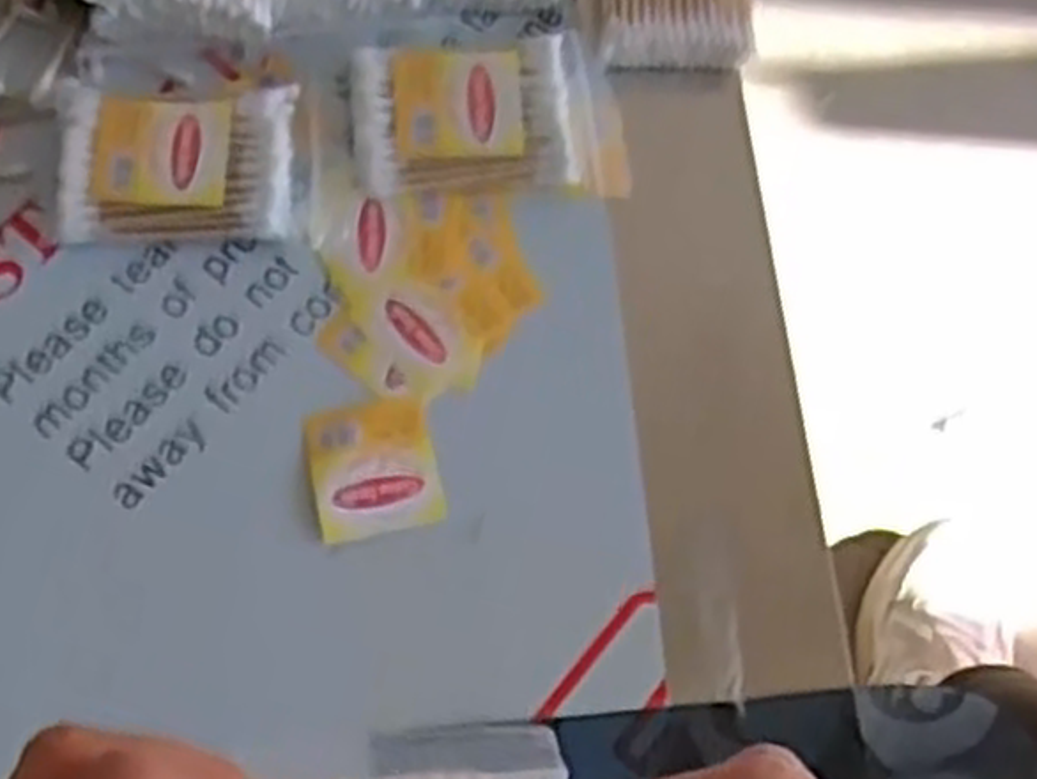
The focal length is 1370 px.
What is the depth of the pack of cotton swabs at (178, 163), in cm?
46.8
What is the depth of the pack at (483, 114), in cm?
47.9
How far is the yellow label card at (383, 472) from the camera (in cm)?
43.9
